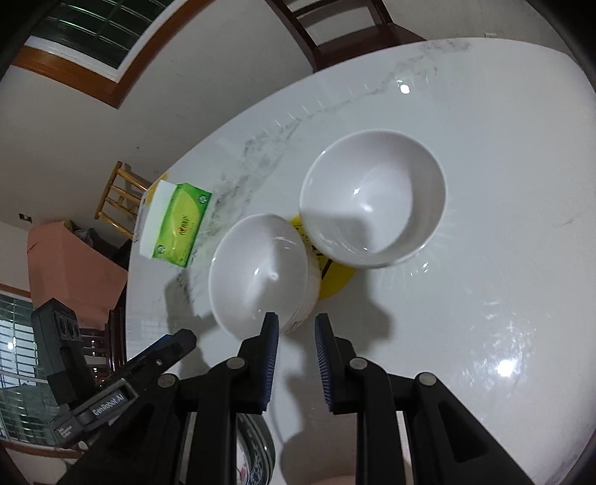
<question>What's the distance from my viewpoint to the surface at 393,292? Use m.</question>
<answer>about 0.183 meters</answer>
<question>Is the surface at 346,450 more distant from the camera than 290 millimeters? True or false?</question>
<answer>false</answer>
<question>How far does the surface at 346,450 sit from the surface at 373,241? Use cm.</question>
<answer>about 21.1 centimeters</answer>
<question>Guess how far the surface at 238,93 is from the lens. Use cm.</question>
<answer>about 79.0 centimeters</answer>
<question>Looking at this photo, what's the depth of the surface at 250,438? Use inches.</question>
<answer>about 7.5 inches</answer>
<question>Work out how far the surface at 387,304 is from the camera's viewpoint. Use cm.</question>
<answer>about 18.4 centimeters</answer>
